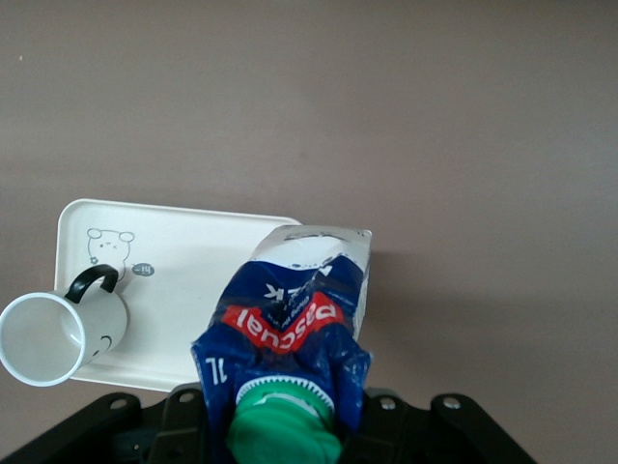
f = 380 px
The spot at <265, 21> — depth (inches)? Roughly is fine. 17 in.
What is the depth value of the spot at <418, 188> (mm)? 424 mm.
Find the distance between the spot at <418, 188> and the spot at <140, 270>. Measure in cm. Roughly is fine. 34 cm.
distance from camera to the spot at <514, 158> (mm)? 415 mm.
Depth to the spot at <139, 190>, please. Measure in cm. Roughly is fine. 45 cm.
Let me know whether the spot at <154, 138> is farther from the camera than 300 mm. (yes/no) Yes.
